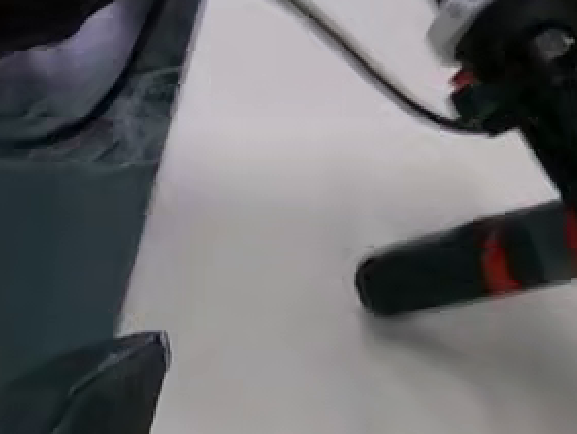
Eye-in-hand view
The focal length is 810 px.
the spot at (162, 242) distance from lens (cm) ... 42.7
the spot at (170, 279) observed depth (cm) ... 40.5
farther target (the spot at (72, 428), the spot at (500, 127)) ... spot at (500, 127)
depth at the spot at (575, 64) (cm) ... 26.7
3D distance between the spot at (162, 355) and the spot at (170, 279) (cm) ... 30.9
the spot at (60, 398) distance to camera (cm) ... 7.6
